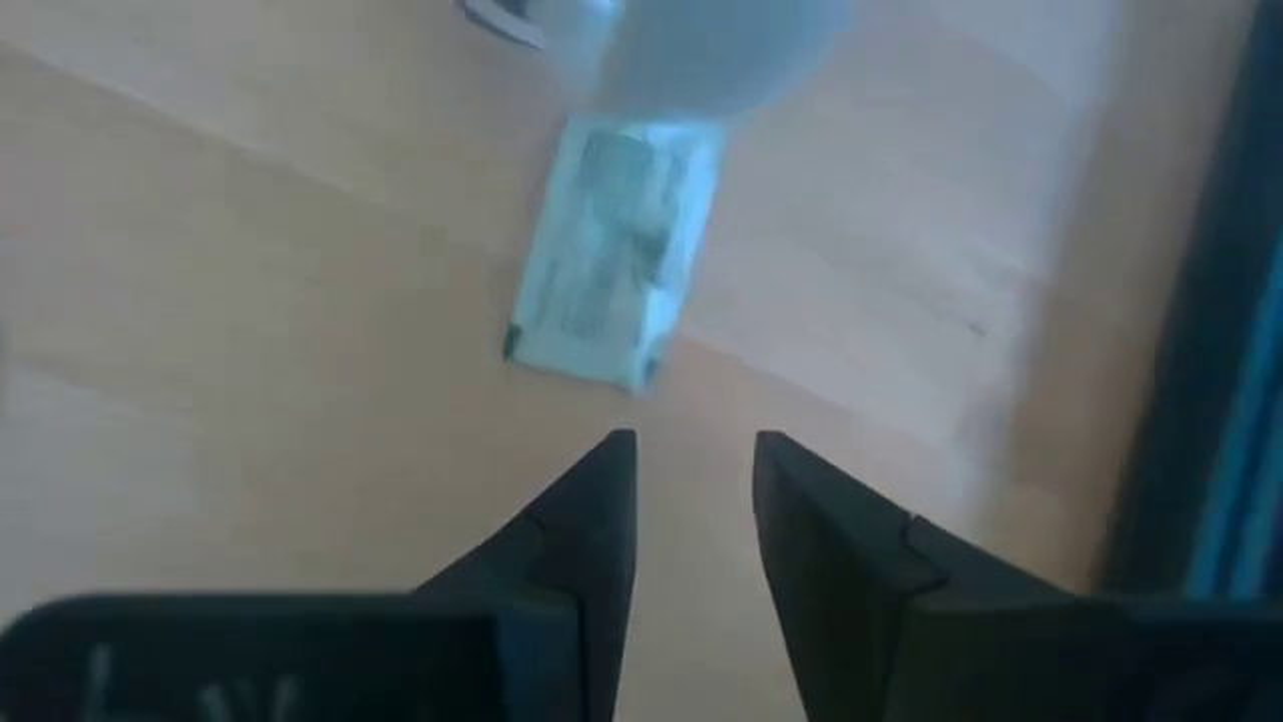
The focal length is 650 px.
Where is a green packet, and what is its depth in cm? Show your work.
Position in the image: (634, 169)
Opposite edges: (581, 375), (648, 124)
Apparent size = √((648 − 581)² + (375 − 124)²) = 260 px
True size ≈ 5.3 cm
Depth = focal length × true size ÷ apparent size = 650 × 5.3 ÷ 260 = 13.2 cm
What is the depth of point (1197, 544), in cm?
14.9
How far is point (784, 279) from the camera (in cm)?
13.7
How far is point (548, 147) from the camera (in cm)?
12.7
